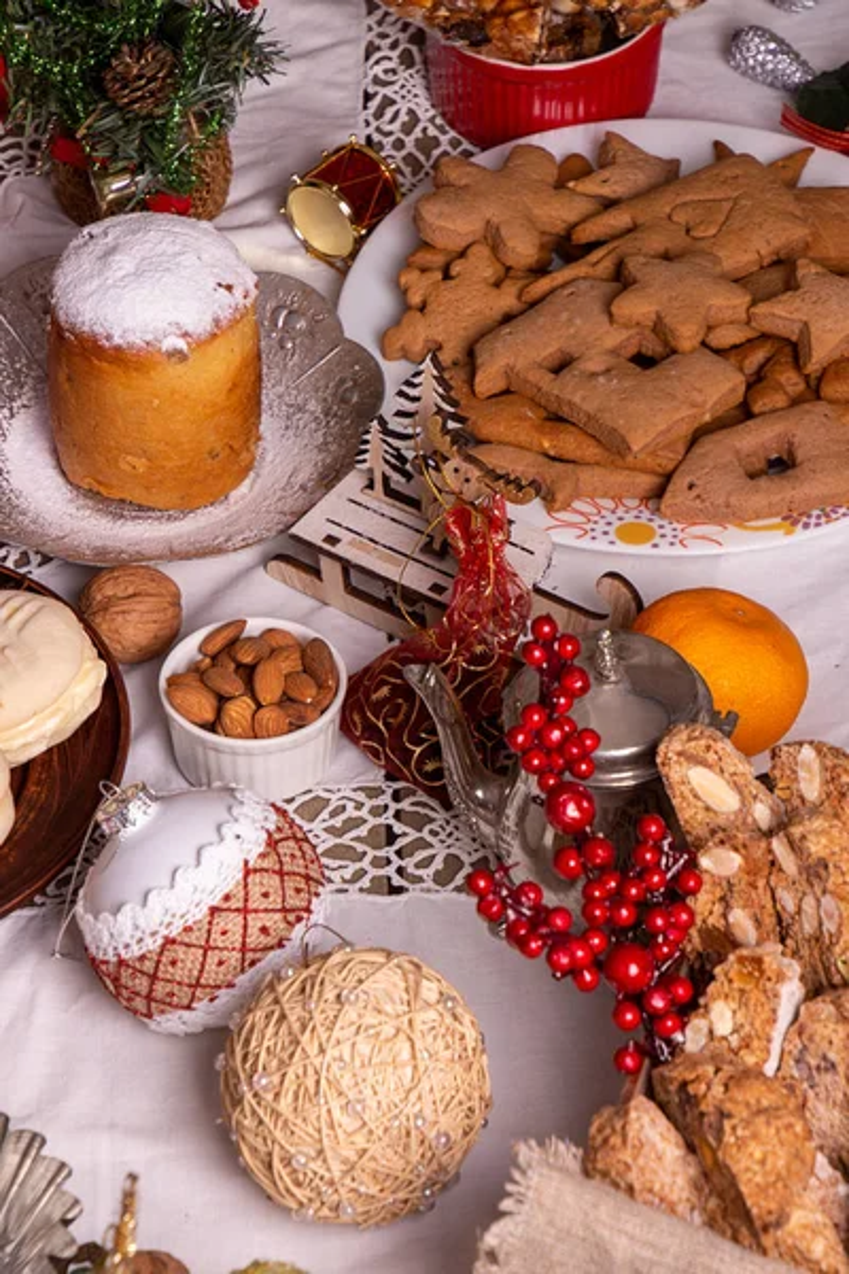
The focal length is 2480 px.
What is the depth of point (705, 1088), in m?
0.738
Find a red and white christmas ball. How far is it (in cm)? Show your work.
Position in the image: (196, 901)
Edges: (124, 1007), (266, 801)
Apparent size = sqrt((266 - 124)^2 + (1007 - 801)^2) = 250 px
True size ≈ 8.3 cm
Depth = focal length * true size / apparent size = 2480 * 8.3 / 250 = 82.3 cm
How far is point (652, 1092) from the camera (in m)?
0.761
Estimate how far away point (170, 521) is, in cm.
101.3
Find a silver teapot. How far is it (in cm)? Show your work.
Position in the image: (620, 756)
Edges: (459, 807), (701, 680)
Apparent size = sqrt((701 - 459)^2 + (807 - 680)^2) = 273 px
True size ≈ 9.4 cm
Depth = focal length * true size / apparent size = 2480 * 9.4 / 273 = 85.4 cm
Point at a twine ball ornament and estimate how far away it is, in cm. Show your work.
Position in the image: (355, 1086)
Edges: (317, 1219), (393, 952)
Apparent size = sqrt((393 - 317)^2 + (1219 - 952)^2) = 278 px
True size ≈ 8.7 cm
Depth = focal length * true size / apparent size = 2480 * 8.7 / 278 = 77.6 cm
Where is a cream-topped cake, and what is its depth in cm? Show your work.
Position in the image: (156, 362)
Edges: (145, 213), (164, 508)
Apparent size = sqrt((164 - 145)^2 + (508 - 213)^2) = 296 px
True size ≈ 11.6 cm
Depth = focal length * true size / apparent size = 2480 * 11.6 / 296 = 97.2 cm
